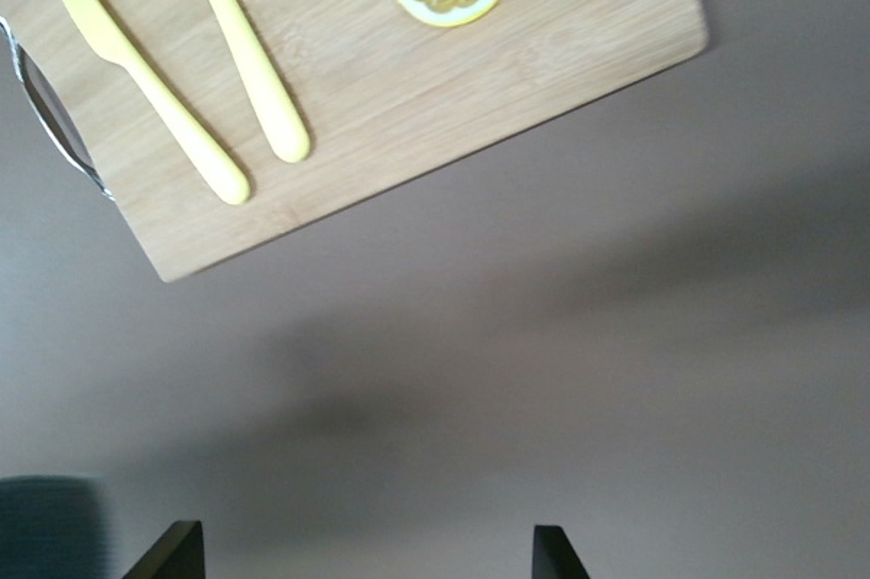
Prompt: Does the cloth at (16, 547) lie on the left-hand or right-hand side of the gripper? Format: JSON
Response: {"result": "left"}

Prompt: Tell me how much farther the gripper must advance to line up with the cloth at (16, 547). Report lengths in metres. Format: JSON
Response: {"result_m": 0.078}

